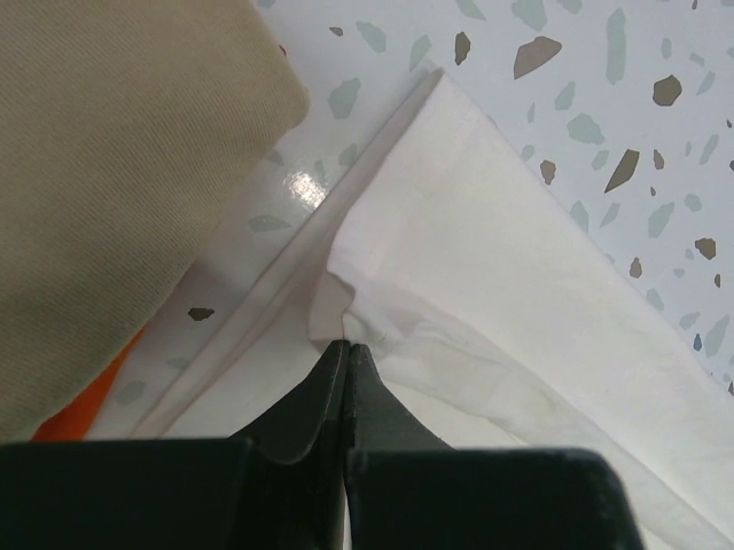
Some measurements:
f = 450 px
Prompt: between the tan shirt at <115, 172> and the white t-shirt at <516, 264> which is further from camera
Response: The more distant is the white t-shirt.

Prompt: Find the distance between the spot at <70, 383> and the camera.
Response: Maybe 8.0 cm.

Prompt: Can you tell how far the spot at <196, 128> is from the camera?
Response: Depth: 8.5 cm.

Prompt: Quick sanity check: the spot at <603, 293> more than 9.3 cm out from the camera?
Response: Yes

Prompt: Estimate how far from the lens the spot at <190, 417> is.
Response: It's 17.2 cm away.

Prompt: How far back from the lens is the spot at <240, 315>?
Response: Depth: 17.2 cm.

